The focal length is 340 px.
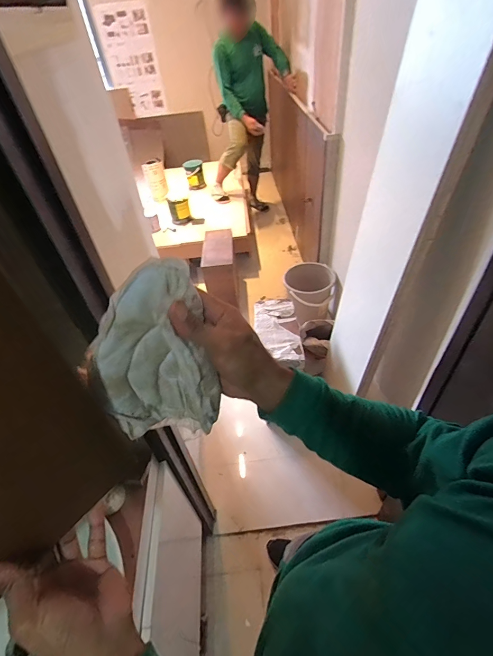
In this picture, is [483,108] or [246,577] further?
[246,577]

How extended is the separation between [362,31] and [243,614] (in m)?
2.045

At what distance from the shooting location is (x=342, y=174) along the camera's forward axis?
1574 mm

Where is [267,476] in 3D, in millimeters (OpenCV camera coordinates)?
(88, 627, 1419)

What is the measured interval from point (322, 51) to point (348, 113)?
399 mm

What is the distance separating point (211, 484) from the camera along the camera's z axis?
4.797 ft

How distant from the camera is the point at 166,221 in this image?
7.855 feet

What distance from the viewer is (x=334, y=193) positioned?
1692 millimetres

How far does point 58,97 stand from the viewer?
2.167 ft

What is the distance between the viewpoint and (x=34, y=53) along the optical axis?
1.984 ft

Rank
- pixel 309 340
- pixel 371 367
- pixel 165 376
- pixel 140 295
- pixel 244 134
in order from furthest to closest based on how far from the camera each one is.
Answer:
1. pixel 244 134
2. pixel 309 340
3. pixel 371 367
4. pixel 165 376
5. pixel 140 295

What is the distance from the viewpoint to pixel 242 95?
89.37 inches

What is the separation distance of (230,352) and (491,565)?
242 millimetres

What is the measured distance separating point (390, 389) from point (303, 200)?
133.1 centimetres

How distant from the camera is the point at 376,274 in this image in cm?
109.3

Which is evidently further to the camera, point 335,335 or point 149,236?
point 335,335

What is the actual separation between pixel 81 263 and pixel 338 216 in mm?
1481

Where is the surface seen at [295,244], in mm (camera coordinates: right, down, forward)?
(394, -667, 2673)

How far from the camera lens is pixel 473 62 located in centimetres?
63.0

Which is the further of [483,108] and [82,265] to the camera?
[483,108]

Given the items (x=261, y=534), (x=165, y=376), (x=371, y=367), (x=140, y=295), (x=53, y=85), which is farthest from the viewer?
(x=261, y=534)

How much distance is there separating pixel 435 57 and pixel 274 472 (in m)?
1.413

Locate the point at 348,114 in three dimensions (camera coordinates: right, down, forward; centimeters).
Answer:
(43.4, -90.9, 143.1)
